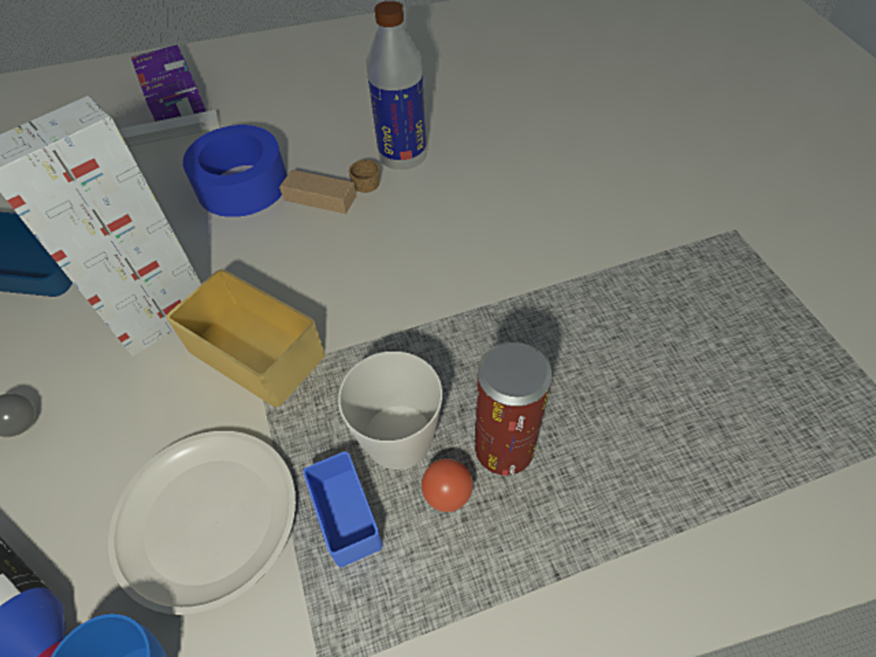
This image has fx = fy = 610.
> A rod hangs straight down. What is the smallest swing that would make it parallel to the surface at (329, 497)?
90°.
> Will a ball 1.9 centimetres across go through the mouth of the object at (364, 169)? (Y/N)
Y.
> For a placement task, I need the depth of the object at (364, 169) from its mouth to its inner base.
1.6 centimetres.
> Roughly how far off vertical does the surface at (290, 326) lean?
1°.
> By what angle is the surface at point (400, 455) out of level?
82°.
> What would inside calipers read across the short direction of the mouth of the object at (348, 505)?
3.6 centimetres.
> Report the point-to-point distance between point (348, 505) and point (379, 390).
10.1 centimetres.
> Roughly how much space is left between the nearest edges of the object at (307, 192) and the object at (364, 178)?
0.7 centimetres.
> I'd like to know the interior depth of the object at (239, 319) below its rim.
5.2 centimetres.
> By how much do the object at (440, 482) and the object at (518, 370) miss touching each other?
1.7 centimetres.
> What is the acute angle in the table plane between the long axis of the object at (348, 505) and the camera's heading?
21°.
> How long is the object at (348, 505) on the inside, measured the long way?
7.3 centimetres.
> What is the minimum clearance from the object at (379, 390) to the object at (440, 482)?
1.3 centimetres.
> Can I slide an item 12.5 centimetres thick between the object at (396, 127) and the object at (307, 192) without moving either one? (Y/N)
N.
